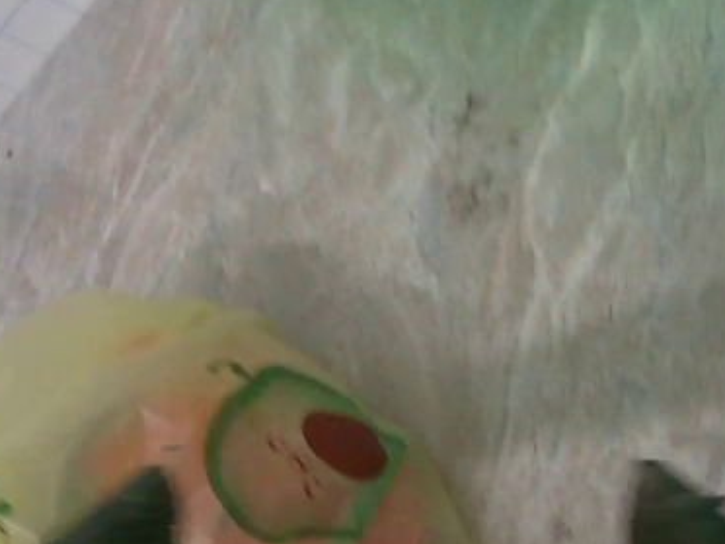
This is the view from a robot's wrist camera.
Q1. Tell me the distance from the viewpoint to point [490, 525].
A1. 220 mm

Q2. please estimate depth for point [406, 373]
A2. 259 mm

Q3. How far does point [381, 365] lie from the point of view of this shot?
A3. 269 mm

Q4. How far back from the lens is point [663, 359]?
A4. 192 mm

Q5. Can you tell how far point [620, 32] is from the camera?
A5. 223 mm

